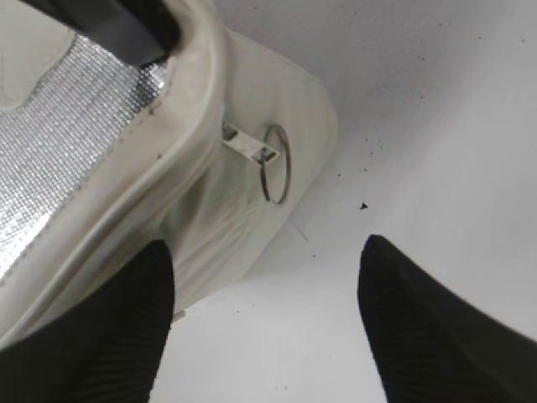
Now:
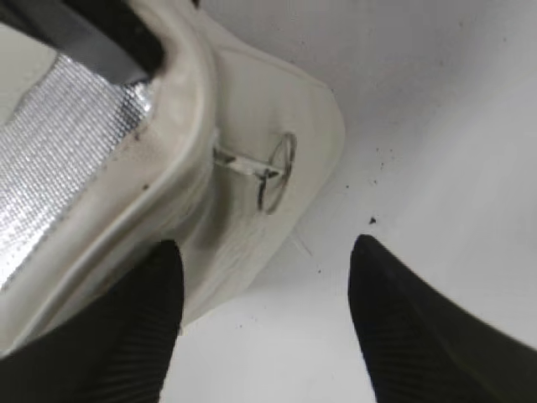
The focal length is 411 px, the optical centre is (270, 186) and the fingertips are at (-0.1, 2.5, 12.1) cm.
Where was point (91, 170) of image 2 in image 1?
[107, 143]
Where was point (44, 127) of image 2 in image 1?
[62, 106]
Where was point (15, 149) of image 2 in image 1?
[33, 128]
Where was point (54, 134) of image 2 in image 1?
[72, 112]
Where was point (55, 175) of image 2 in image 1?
[73, 149]
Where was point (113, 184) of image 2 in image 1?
[129, 154]
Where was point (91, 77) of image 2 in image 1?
[106, 60]
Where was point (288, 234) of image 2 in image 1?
[285, 221]
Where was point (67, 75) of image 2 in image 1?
[83, 59]
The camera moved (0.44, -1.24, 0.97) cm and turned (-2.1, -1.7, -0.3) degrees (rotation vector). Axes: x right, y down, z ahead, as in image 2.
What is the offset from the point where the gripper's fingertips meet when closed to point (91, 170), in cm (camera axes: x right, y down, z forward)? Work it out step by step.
Match in image 1: (107, 143)
Lens distortion: small
Corrected for the turn = (107, 143) rotated by (2.1, 1.7, 0.3) degrees = (121, 127)
Parallax in y = 127 - 170 = -43 px
Pixels from centre = 127 - 186 = -59 px
Depth = (focal length × move down - pixels from centre × move ahead) / parallax = (411 × (-1.24) - (-59) × 0.97) / (-43) = (-509.64 - (-57.23)) / (-43) = -452.41 / (-43) = 10.5 cm
Right of the camera = (x - centre x) × depth / focal length = (91 - 270) × 10.5 / 411 = -4.6 cm
Down from the camera = (y - centre y) × depth / focal length = (170 - 186) × 10.5 / 411 = -0.4 cm
From the fingertips = (right, down, depth) - fingertips = (-4.6, -0.4, 10.5) - (-0.1, 2.5, 12.1) = (-4.5, -2.9, -1.6) cm
Between the fingers? no
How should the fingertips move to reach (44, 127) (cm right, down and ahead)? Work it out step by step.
Match in image 1: (62, 106)
Lens distortion: small
Corrected for the turn = (62, 106) rotated by (2.1, 1.7, 0.3) degrees = (76, 90)
Parallax in y = 90 - 127 = -37 px
Pixels from centre = 90 - 186 = -96 px
Depth = (focal length × move down - pixels from centre × move ahead) / parallax = (411 × (-1.24) - (-96) × 0.97) / (-37) = (-509.64 - (-93.12)) / (-37) = -416.52 / (-37) = 11.3 cm
Right of the camera = (x - centre x) × depth / focal length = (44 - 270) × 11.3 / 411 = -6.2 cm
Down from the camera = (y - centre y) × depth / focal length = (127 - 186) × 11.3 / 411 = -1.6 cm
From the fingertips = (right, down, depth) - fingertips = (-6.2, -1.6, 11.3) - (-0.1, 2.5, 12.1) = (-6.1, -4.1, -0.8) cm
Between the fingers? no
